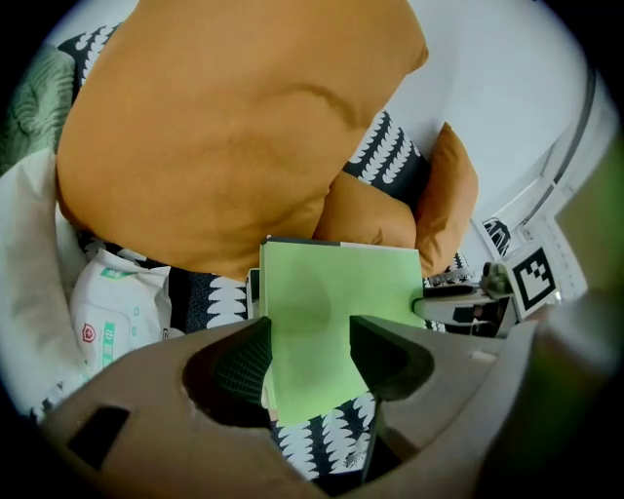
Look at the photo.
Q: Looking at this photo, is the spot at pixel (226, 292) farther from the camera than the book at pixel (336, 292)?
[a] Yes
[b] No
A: [a] Yes
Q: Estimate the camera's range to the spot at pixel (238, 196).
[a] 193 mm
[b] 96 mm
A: [b] 96 mm
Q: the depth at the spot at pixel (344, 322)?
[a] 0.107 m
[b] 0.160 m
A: [a] 0.107 m
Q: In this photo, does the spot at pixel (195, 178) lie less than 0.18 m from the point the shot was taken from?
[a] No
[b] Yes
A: [b] Yes
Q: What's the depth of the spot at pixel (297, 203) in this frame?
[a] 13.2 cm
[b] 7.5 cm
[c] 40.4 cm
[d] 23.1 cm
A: [a] 13.2 cm
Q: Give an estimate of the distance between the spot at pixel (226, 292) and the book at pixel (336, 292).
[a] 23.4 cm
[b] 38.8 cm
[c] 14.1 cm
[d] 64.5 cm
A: [c] 14.1 cm
